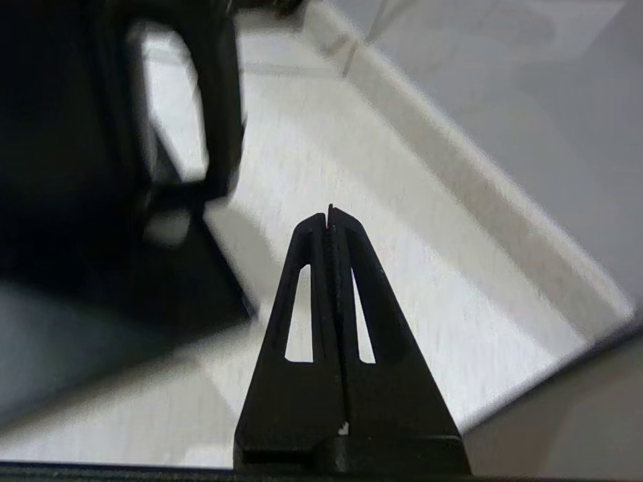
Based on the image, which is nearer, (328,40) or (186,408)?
(186,408)

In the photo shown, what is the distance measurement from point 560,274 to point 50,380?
381 millimetres

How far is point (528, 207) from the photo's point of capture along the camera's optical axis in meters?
0.394

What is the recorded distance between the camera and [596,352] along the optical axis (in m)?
0.357

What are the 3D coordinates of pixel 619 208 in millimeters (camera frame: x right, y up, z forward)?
(228, 25, 344)

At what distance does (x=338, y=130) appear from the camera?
457 mm

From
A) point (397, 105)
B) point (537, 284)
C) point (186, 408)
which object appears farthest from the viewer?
point (397, 105)

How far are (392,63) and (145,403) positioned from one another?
0.425 metres

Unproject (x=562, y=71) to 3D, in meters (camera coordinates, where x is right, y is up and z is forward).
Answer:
(0.190, 0.134, 0.351)

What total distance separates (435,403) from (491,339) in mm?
284

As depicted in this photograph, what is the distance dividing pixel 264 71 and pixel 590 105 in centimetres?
32.7

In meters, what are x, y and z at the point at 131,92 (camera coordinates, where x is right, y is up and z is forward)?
(-0.094, 0.074, 0.206)

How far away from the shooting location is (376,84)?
0.493m

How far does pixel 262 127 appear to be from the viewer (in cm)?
42.8

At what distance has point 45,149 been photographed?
0.204 meters

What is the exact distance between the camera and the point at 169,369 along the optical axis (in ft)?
0.817

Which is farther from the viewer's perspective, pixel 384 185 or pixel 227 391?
pixel 384 185

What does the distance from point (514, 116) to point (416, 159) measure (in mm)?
101

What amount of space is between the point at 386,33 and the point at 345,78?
0.071 meters

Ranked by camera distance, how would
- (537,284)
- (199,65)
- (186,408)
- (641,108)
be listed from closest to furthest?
(199,65) → (186,408) → (641,108) → (537,284)

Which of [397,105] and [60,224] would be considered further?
[397,105]

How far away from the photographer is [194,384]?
0.248 meters

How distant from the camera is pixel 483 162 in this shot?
0.420 meters
